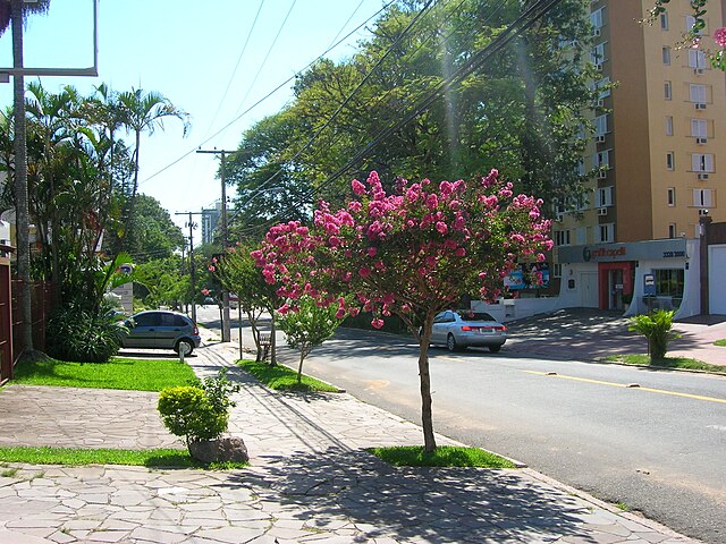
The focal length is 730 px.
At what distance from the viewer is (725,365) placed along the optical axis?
18.1 metres

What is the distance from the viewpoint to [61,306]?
19688 millimetres

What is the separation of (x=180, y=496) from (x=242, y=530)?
3.37ft

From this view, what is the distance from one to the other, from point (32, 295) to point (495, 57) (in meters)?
23.7

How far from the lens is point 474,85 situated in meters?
31.5

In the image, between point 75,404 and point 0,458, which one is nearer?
point 0,458

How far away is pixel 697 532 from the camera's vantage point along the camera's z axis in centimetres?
628

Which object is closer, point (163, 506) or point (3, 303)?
point (163, 506)

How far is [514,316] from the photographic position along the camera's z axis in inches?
1656

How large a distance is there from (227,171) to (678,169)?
113 feet

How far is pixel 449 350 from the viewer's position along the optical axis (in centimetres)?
2667

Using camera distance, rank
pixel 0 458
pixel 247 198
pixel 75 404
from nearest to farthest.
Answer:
pixel 0 458, pixel 75 404, pixel 247 198

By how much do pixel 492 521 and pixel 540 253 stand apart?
3.60 metres

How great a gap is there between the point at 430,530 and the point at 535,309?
38503 millimetres

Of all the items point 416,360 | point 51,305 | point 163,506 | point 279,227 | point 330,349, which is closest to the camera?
point 163,506

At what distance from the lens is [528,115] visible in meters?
33.8

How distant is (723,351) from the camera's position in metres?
21.9

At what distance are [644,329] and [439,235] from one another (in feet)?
45.0

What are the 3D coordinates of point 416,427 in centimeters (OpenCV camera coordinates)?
(88, 254, 1180)

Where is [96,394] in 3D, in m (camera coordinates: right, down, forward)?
(-4.79, 2.22, 13.06)

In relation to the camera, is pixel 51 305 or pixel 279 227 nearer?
pixel 279 227

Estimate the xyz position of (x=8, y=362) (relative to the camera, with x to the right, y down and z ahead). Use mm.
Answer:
(-6659, 1694, 13633)

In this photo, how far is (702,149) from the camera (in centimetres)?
4441
